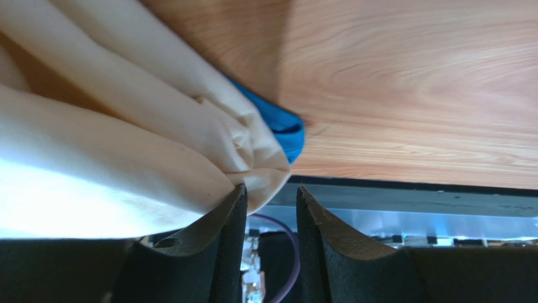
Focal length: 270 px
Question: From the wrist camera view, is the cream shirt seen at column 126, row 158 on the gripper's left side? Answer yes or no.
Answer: Yes

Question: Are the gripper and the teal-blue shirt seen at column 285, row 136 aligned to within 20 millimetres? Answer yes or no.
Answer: Yes

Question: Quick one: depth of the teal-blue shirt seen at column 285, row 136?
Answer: 170 millimetres

